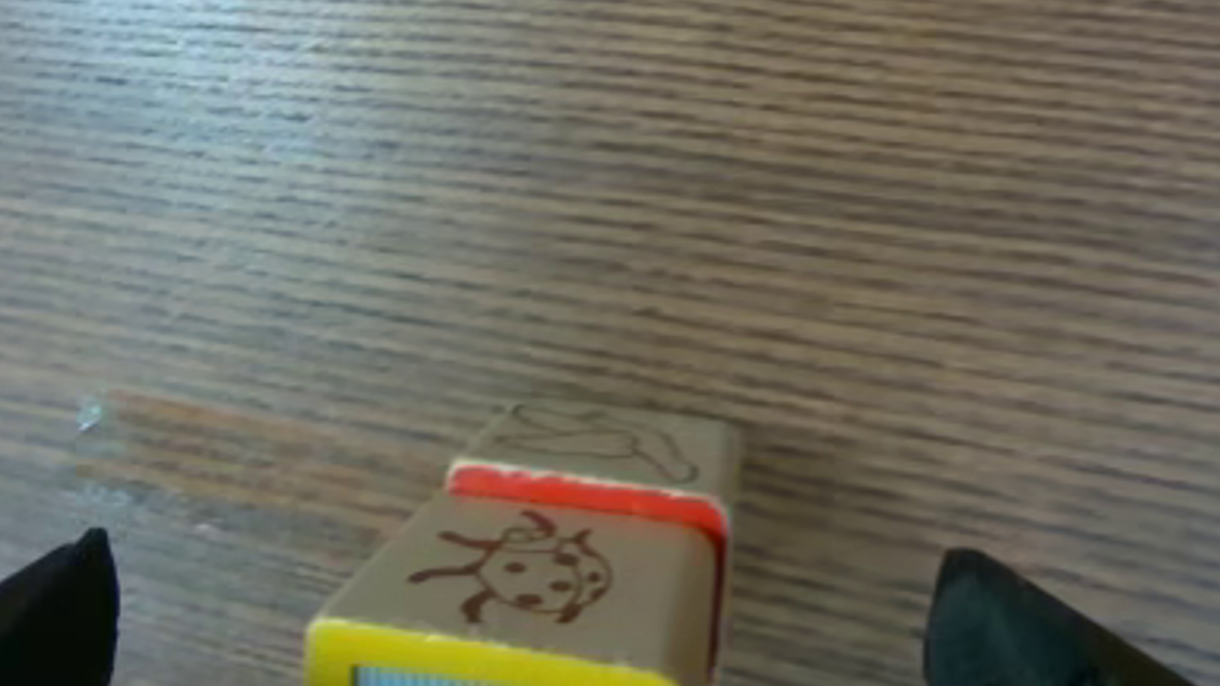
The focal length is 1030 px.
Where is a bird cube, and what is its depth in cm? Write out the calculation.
Position in the image: (513, 637)
Edges: (308, 643), (709, 643)
Size in the image = 709 - 308 = 401 px
Physical size ≈ 3.2 cm
Distance = focal length · physical size / size in the image = 1030 · 3.2 / 401 = 8.2 cm
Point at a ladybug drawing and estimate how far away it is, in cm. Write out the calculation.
Position in the image: (542, 573)
Edges: (447, 565), (611, 565)
Size in the image = 611 - 447 = 164 px
Physical size ≈ 1.4 cm
Distance = focal length · physical size / size in the image = 1030 · 1.4 / 164 = 8.8 cm
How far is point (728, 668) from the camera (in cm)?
13.3
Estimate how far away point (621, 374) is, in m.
0.134
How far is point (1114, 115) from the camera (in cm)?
11.8
